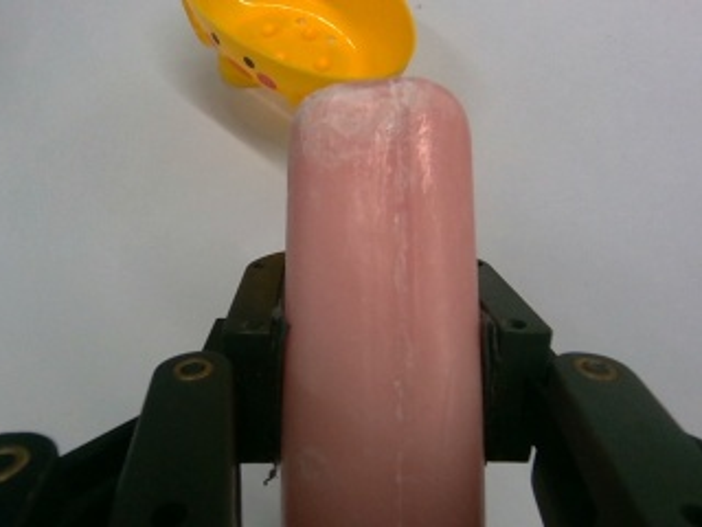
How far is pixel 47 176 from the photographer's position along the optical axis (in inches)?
9.31

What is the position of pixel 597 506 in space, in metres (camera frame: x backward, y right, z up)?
(-0.054, 0.027, -0.027)

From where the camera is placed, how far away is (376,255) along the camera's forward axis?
7.3 cm

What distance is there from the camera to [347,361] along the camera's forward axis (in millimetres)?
72

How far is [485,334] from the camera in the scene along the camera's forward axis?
0.258 ft

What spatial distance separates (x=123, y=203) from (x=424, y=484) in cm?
21.1

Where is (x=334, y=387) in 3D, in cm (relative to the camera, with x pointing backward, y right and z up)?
(-7.2, -0.3, -1.9)

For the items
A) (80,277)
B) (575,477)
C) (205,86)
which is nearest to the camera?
(575,477)

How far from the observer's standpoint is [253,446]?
0.077 m

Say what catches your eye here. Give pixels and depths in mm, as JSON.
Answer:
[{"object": "pink sausage", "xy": [382, 306], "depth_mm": 72}, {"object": "yellow bowl", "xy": [303, 42], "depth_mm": 237}]

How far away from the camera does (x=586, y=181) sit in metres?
0.231

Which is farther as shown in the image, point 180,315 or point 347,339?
point 180,315

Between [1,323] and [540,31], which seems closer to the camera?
[1,323]

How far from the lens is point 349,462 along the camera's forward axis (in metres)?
0.070

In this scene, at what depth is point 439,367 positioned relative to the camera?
0.072 meters

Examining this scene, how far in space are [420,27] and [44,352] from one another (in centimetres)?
25.4

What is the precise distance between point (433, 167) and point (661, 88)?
240mm

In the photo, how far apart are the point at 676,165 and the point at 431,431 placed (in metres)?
0.227
